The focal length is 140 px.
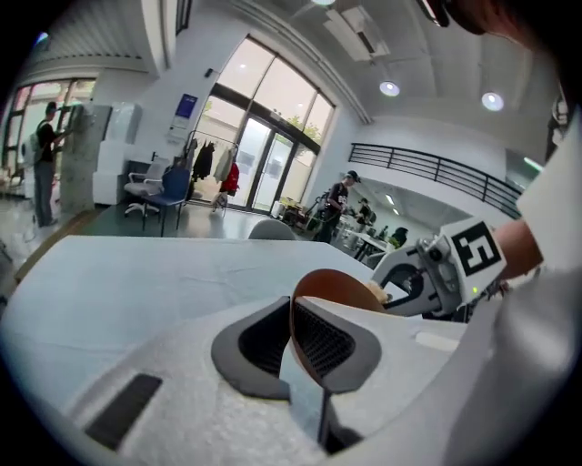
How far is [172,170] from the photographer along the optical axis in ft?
4.689

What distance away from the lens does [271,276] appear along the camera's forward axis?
362 millimetres

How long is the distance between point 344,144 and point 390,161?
1.775 m

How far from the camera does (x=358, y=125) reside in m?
4.539

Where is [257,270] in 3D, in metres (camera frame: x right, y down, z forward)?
(-0.092, 0.117, 0.363)

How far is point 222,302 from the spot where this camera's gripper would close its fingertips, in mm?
202

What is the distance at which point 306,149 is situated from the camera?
4080 mm

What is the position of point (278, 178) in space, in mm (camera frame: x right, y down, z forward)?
(-373, -1473, 3934)

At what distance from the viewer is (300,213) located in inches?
149.77

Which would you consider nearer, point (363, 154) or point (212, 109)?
point (212, 109)

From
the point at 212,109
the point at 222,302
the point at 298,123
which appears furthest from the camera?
the point at 298,123

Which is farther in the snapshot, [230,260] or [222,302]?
[230,260]

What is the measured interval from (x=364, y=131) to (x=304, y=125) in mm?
2680

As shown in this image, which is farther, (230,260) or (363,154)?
(363,154)

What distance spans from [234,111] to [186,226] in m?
2.750

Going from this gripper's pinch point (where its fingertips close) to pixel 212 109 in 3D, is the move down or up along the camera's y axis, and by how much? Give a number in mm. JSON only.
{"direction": "up", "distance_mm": 2627}

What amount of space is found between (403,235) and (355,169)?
11.143 ft

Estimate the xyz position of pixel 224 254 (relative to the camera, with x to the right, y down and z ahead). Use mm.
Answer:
(-193, 75, 368)

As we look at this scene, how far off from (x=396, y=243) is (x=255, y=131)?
147.93 inches

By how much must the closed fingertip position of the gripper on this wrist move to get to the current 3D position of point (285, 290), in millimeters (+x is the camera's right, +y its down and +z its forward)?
(-24, 103, 216)

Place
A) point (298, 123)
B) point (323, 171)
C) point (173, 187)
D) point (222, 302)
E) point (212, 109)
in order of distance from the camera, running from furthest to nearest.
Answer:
point (323, 171)
point (298, 123)
point (212, 109)
point (173, 187)
point (222, 302)

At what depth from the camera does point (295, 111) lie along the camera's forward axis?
3314 millimetres

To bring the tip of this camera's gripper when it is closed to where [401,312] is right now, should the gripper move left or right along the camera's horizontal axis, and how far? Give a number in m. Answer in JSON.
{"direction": "right", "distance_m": 0.128}

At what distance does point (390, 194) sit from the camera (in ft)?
14.786

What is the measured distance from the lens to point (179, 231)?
1.615 meters

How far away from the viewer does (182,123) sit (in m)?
1.765

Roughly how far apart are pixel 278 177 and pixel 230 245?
3.826 metres
